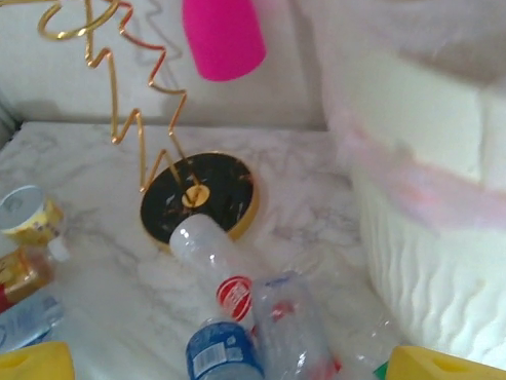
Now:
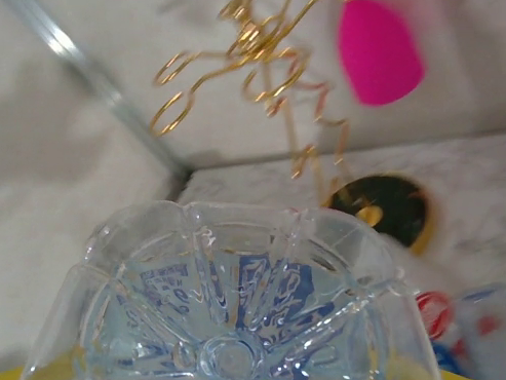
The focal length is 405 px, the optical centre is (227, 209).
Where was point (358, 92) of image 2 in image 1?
[198, 63]
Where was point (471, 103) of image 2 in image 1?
[304, 97]
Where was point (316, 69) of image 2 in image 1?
[163, 31]
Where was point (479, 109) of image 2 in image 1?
[311, 104]
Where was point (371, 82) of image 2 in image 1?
[210, 55]
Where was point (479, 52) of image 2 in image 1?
[315, 49]
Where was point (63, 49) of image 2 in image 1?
out of view
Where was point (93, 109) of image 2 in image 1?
out of view
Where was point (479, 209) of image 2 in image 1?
[296, 198]
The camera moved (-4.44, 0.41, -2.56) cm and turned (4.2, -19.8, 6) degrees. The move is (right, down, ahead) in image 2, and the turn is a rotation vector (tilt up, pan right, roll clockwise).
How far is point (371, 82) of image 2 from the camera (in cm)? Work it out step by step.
Match in image 1: (210, 55)
Lens distortion: small
With the camera's turn undone = (210, 55) rotated by (-4.2, 19.8, -6) degrees = (337, 78)
Parallax in x = 337 - 371 = -34 px
Pixels from centre = 337 - 227 = 110 px
Depth = (focal length × move right - pixels from centre × move ahead) / parallax = (405 × (-4.44) - 110 × (-2.56)) / (-34) = (-1798.2 - (-281.6)) / (-34) = -1516.6 / (-34) = 44.6 cm
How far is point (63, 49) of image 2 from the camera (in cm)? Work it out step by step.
Match in image 1: out of view, so can't triangulate
Depth ≈ 75.3 cm
